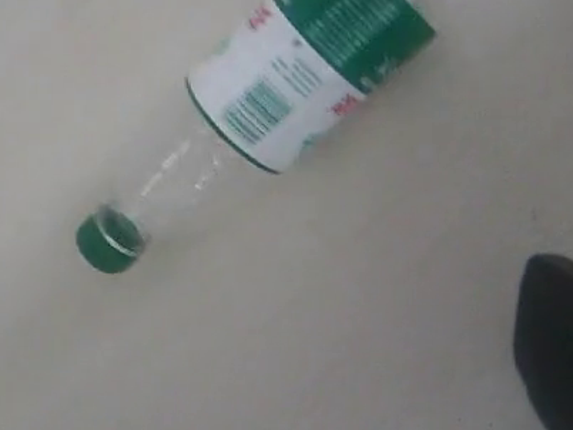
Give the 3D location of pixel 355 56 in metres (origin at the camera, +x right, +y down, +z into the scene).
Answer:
(0.028, -0.064, 0.283)

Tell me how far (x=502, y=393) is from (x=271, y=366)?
108mm

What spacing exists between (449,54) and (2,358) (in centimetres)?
30.8

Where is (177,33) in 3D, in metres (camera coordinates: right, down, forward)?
(-0.059, -0.099, 0.376)

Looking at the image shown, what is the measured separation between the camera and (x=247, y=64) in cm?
29.5

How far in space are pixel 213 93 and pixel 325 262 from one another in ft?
0.333

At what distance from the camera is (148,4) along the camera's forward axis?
0.383 m

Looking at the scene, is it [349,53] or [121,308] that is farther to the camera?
[121,308]

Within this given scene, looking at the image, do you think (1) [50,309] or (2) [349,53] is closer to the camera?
(2) [349,53]

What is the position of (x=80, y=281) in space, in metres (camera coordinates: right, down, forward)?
(-0.118, 0.038, 0.398)

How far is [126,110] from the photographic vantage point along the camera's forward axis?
1.271 ft

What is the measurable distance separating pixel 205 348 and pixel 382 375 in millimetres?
93

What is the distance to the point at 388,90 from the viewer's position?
1.100ft

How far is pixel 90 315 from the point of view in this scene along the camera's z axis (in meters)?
0.396

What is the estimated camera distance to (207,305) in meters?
0.370

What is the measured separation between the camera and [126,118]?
0.387 m

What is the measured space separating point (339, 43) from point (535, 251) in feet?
0.408

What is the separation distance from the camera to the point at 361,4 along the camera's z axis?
27.4 cm

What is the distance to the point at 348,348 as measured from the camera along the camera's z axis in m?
0.344

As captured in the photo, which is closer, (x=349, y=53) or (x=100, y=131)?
(x=349, y=53)
